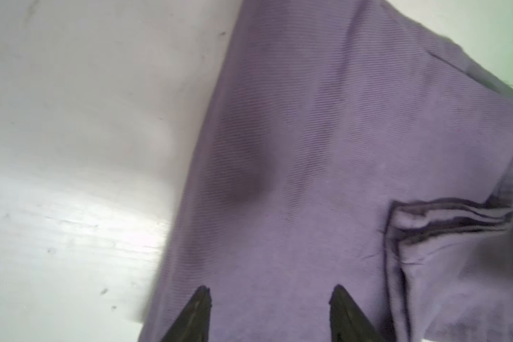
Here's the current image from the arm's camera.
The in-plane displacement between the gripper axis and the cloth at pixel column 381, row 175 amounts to 76 mm right and 6 mm up.
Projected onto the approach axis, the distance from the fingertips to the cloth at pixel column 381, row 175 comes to 79 mm.
